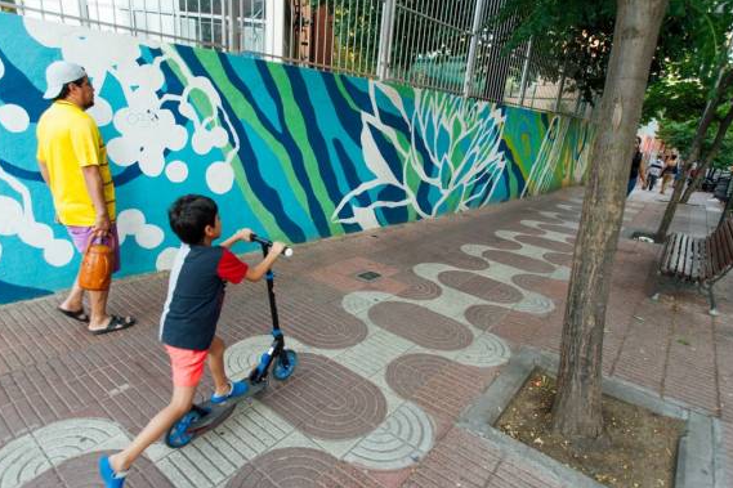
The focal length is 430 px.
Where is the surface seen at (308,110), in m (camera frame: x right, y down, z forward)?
(-0.75, -1.73, 5.72)

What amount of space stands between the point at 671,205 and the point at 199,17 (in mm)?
8193

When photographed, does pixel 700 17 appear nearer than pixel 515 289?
Yes

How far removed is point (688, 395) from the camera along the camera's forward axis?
10.9 ft

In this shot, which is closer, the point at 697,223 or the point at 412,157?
the point at 412,157

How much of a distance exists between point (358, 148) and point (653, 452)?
512 cm

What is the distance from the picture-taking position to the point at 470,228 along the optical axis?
825 centimetres

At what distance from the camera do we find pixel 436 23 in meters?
7.50

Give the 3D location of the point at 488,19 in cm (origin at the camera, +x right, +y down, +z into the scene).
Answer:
(238, -435, 864)

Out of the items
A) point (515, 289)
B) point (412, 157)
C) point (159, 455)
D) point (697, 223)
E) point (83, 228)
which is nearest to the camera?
point (159, 455)

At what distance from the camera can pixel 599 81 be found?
9214 mm

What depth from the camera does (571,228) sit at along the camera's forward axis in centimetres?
917

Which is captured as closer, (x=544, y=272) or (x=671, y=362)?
(x=671, y=362)

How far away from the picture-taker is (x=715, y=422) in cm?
300

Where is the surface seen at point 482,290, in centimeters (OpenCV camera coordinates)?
(138, 56, 512)

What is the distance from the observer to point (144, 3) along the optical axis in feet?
13.6

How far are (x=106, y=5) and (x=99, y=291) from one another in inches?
101

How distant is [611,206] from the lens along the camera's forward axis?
2.48 metres

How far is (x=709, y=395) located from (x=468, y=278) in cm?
264

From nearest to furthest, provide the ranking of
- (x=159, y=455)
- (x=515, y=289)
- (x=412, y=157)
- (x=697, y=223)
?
(x=159, y=455)
(x=515, y=289)
(x=412, y=157)
(x=697, y=223)

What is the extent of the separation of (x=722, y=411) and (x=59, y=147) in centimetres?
518

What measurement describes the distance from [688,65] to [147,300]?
6.38 meters

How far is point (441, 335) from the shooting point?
12.9 feet
